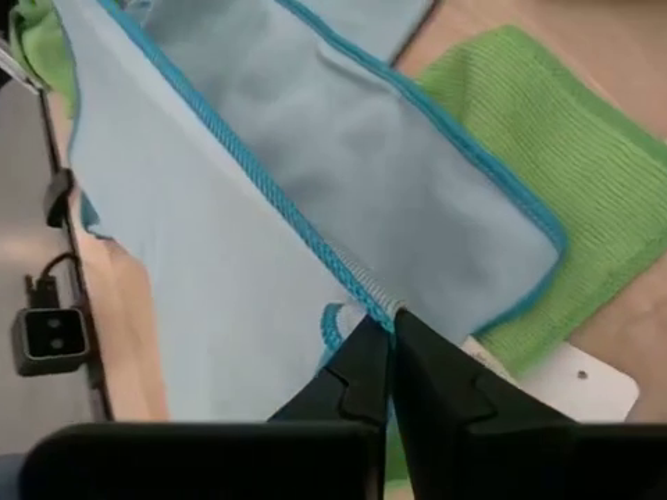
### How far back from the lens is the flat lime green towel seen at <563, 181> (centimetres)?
15.8

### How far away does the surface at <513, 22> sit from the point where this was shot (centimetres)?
18.8

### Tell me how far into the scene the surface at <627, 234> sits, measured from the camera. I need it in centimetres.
14.7

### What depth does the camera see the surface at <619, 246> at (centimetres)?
14.9

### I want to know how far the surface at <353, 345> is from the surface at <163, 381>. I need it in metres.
0.262

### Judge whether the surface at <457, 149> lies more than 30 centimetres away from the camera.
No.

